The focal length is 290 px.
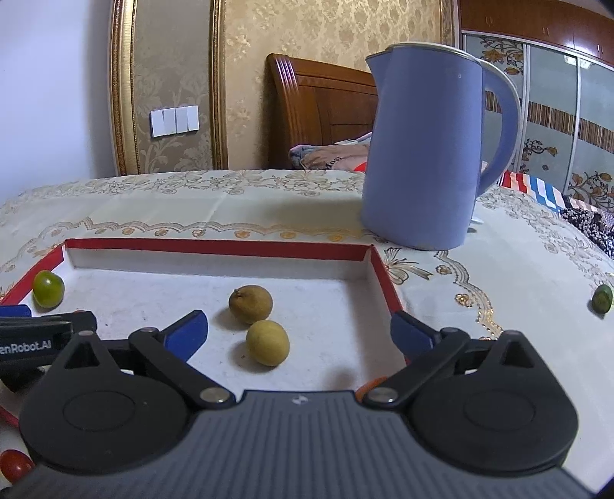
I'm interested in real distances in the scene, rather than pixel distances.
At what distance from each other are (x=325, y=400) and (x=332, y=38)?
1.60 meters

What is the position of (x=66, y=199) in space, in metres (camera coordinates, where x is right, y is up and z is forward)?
(-0.490, 0.093, 0.447)

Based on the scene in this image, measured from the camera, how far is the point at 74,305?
19.8 centimetres

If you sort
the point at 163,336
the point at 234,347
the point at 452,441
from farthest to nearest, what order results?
the point at 234,347 → the point at 163,336 → the point at 452,441

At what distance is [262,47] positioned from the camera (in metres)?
0.99

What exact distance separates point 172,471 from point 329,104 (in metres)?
1.39

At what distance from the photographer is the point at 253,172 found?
0.56 meters

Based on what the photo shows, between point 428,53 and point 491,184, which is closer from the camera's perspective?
point 428,53

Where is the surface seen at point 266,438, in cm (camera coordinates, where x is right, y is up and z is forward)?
(-0.6, -3.7, 4.4)

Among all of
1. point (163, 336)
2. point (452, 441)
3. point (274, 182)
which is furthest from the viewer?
point (274, 182)

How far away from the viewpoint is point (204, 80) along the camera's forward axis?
85.6cm

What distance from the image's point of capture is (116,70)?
624 millimetres

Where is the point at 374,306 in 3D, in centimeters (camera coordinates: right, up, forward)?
(5.8, -4.8, 21.3)

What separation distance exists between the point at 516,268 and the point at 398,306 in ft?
0.71

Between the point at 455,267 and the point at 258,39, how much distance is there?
1.16 meters

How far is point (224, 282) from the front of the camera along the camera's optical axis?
241 millimetres

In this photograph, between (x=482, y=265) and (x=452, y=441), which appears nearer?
(x=452, y=441)

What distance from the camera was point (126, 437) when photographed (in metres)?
0.04

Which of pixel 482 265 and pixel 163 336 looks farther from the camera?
pixel 482 265

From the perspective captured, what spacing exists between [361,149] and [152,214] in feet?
3.29

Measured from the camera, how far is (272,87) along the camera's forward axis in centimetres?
110.8

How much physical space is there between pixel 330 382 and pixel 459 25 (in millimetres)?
3864

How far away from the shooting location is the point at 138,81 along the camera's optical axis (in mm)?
702
